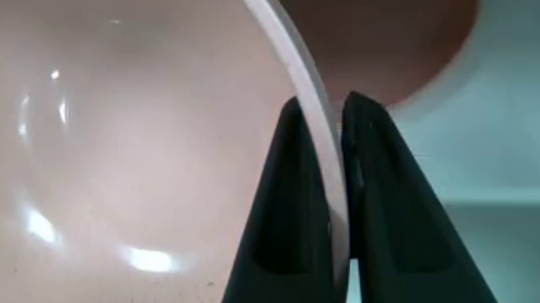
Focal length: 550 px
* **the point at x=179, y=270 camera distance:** 0.17 meters
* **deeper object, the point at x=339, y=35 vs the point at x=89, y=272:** the point at x=339, y=35
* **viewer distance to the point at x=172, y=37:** 0.15 meters
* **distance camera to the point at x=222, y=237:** 0.16 meters
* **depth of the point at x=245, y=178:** 0.15 meters
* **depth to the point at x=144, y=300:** 0.17 meters
